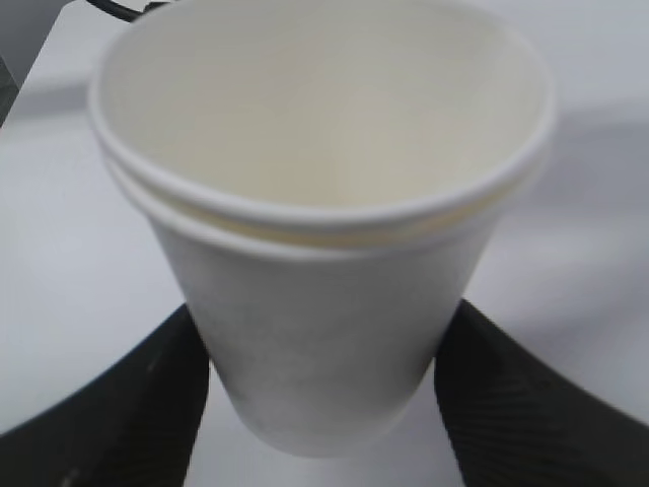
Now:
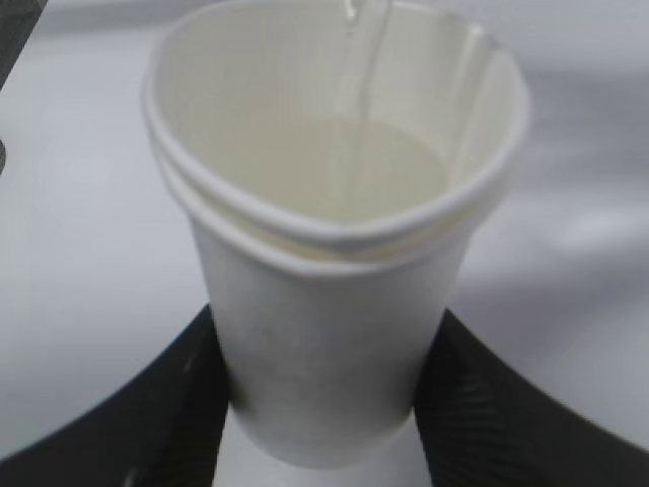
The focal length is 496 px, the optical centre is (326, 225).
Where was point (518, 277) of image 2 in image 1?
hidden
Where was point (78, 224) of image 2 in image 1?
[54, 302]
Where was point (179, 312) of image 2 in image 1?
hidden
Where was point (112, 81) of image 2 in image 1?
[87, 157]
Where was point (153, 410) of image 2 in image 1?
on the gripper
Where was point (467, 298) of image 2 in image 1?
hidden
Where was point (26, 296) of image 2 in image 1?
[4, 379]
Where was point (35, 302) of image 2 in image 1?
[13, 384]
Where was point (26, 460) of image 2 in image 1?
on the gripper
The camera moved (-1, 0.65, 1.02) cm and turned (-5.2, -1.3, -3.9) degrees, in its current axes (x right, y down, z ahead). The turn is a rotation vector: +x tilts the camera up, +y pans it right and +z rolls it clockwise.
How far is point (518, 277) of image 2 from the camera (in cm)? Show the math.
Match in image 1: hidden, so can't triangulate
Depth by eye ≈ 21.6 cm
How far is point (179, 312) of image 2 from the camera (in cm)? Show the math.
Match in image 1: hidden, so can't triangulate
Depth by eye ≈ 21.1 cm
